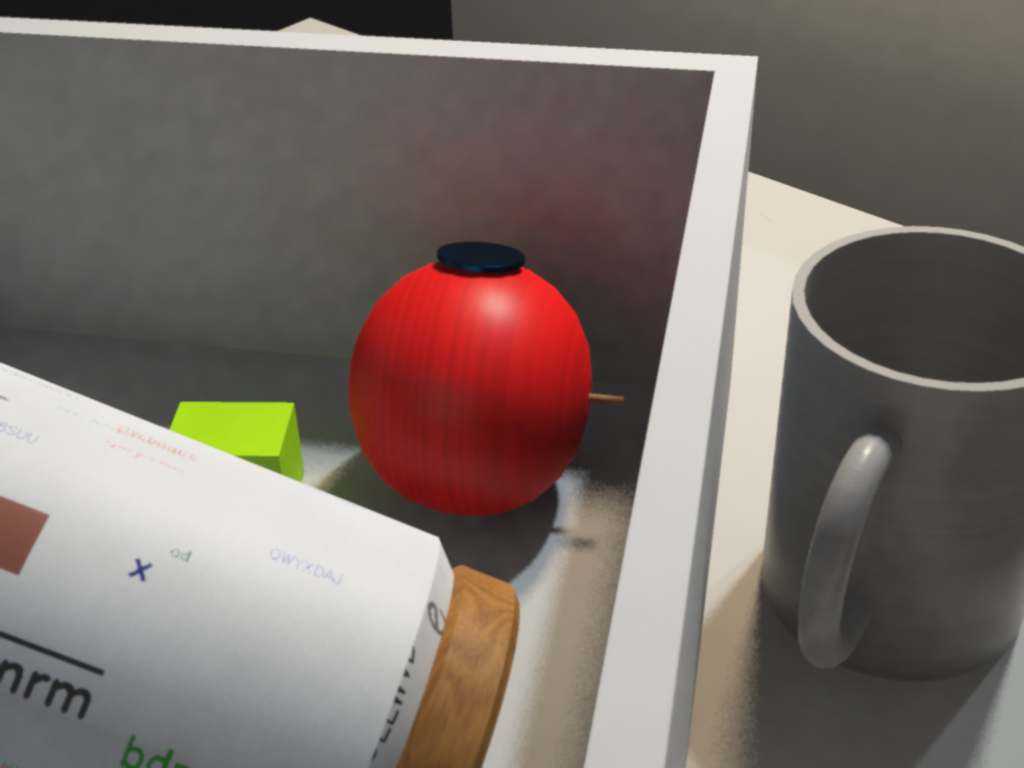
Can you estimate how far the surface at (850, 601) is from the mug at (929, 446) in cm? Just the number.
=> 5.4
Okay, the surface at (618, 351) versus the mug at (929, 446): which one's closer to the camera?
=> mug at (929, 446)
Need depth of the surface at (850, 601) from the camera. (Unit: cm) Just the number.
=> 35.9
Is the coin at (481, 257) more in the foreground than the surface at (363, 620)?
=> no
